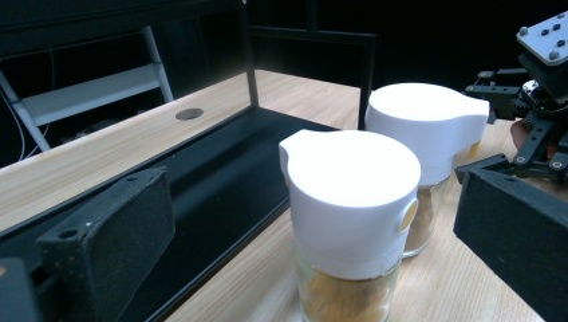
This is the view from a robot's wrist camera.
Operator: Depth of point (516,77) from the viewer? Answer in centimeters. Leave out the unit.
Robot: 29
